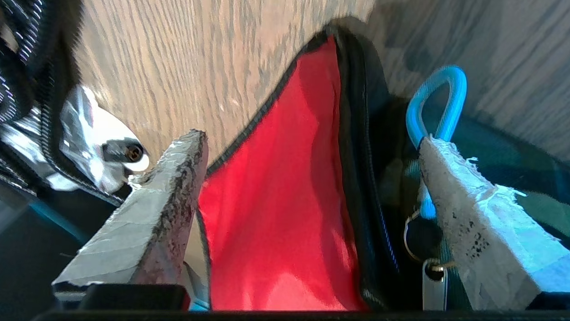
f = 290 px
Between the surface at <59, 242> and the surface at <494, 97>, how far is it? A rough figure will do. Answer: 0.54 meters
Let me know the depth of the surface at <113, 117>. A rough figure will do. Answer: 0.37 meters
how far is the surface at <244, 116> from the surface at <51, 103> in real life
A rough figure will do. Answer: 0.23 meters
